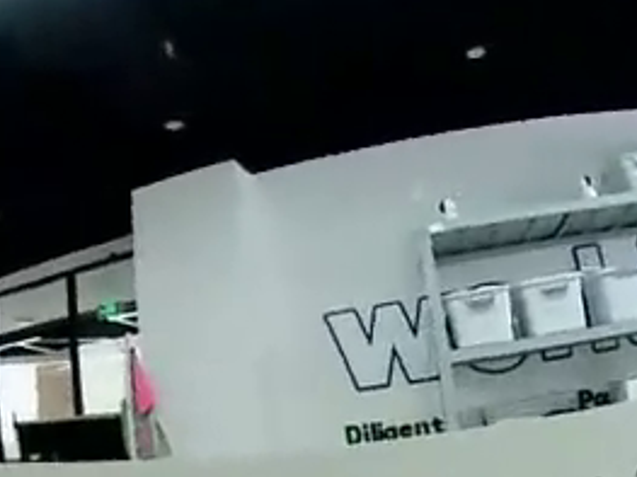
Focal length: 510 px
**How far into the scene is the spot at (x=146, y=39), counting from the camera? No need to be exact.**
~2.3 m.

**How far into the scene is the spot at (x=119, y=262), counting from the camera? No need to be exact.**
~3.8 m.

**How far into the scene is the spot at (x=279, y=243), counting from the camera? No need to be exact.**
~3.0 m.

